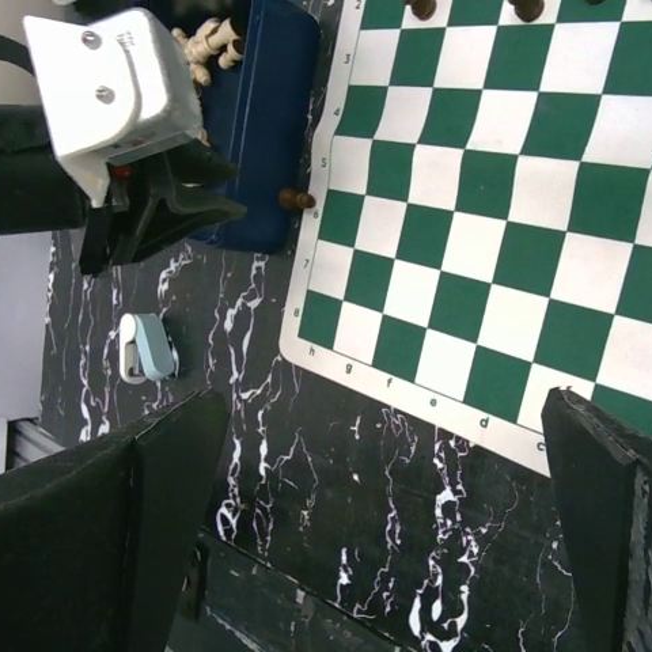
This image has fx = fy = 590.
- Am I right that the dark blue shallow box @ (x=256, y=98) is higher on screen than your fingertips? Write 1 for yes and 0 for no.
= 1
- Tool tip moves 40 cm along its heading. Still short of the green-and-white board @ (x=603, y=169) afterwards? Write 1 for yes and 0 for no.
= 0
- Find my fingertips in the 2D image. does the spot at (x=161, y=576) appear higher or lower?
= lower
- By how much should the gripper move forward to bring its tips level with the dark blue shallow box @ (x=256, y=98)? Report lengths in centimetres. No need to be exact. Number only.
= 30
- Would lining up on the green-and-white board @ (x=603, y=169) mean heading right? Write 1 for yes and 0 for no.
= 1
